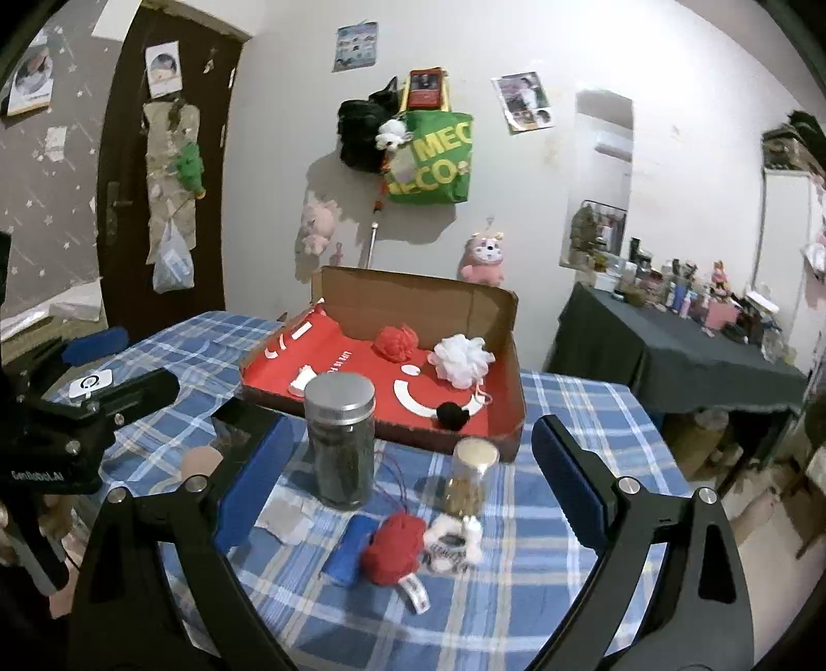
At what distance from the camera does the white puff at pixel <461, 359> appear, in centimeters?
48.4 cm
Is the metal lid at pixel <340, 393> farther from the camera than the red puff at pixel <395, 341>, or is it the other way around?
The red puff
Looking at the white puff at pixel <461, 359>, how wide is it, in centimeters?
9.4 cm
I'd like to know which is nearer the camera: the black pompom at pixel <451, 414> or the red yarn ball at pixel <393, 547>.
The red yarn ball
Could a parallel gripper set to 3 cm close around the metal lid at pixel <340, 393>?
No
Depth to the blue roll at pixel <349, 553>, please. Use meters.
0.212 m
